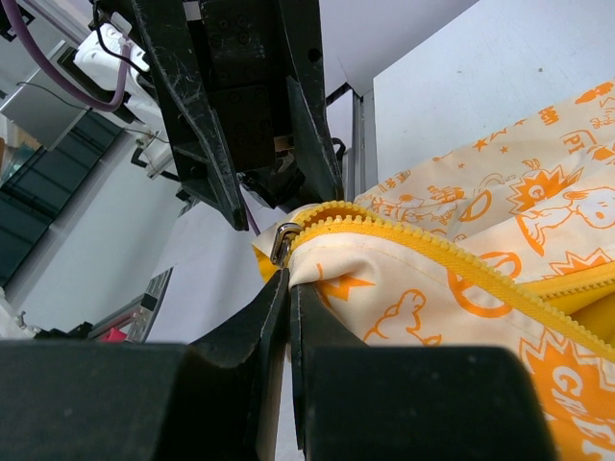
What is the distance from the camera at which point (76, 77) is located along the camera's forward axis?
460 mm

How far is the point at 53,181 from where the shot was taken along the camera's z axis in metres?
2.21

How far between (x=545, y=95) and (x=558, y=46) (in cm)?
7.3

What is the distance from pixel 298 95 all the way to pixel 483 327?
0.14 m

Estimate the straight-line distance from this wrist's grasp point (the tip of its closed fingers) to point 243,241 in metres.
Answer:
0.54

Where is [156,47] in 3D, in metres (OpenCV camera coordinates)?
(-0.072, -0.090, 0.177)

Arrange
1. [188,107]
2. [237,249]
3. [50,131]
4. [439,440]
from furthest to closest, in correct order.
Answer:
[50,131] > [237,249] > [188,107] > [439,440]

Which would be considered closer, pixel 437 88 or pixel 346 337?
pixel 346 337

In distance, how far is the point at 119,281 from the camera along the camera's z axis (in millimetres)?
2229

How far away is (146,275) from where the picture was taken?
2320 mm

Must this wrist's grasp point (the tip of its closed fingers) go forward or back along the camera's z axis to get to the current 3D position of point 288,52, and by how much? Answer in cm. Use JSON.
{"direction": "forward", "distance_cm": 4.7}

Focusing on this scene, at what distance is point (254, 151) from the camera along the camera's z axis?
0.23 metres

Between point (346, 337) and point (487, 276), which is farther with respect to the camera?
point (487, 276)

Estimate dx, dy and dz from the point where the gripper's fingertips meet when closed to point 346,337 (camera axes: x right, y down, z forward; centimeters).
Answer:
(1.5, 0.6, -6.7)

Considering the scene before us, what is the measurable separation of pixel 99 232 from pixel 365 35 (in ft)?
7.08

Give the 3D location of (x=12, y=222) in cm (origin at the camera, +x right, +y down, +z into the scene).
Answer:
(-158.6, -7.5, 200.2)

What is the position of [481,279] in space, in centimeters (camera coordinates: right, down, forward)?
(6.3, 1.6, 13.5)

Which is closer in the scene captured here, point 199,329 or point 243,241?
point 199,329

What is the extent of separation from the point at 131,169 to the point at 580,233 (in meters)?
2.71

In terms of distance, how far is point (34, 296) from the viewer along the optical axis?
199.3 centimetres

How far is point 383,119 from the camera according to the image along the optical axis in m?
0.57

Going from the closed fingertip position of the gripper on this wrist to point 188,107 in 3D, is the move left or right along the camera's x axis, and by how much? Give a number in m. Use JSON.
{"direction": "left", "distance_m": 0.050}

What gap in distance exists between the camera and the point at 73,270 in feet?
7.01

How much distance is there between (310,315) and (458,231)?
0.23 metres

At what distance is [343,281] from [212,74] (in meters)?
0.15

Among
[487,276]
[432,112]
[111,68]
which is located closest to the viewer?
[487,276]

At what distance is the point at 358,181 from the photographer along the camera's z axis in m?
0.54
